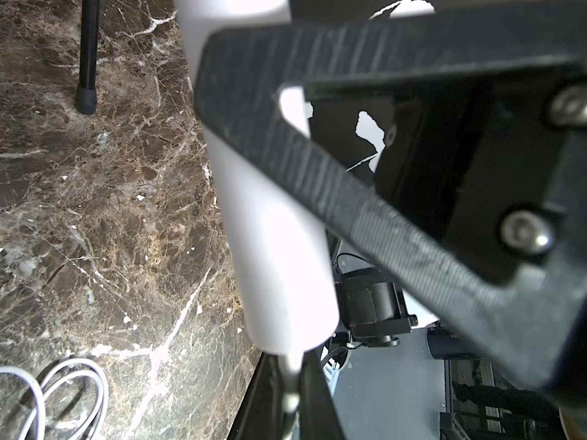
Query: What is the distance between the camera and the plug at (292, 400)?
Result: That's 3.0 in.
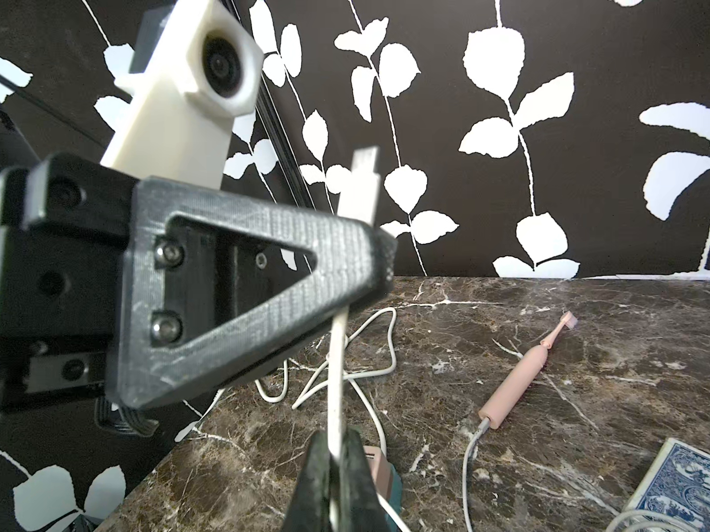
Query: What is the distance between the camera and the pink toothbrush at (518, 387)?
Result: That's 15.6 in.
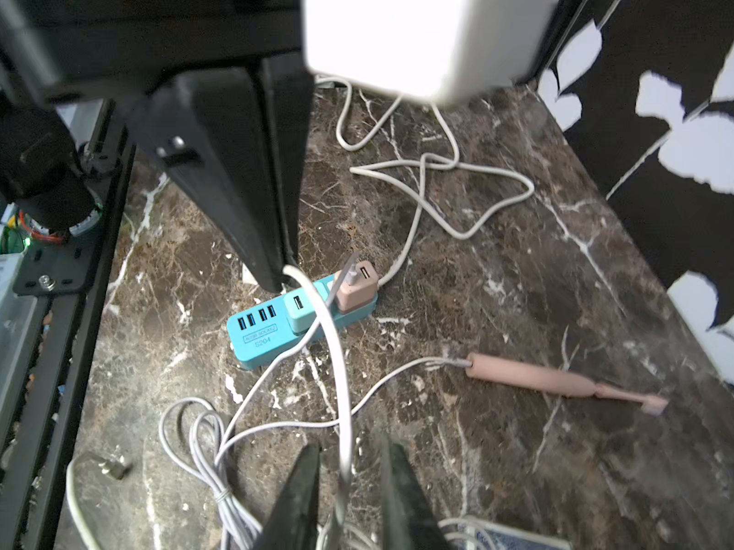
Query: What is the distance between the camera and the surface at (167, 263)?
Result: That's 13.9 in.
